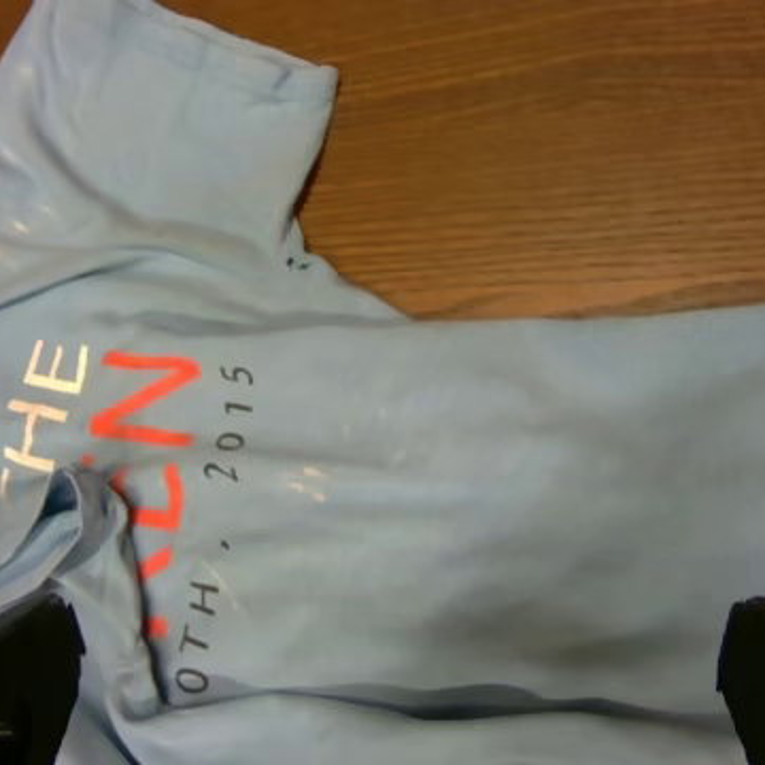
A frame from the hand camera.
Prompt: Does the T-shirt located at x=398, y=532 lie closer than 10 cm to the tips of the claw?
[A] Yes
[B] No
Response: B

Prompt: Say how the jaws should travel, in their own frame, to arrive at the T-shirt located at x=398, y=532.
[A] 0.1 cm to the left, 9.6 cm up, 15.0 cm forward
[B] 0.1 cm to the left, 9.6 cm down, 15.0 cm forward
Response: B

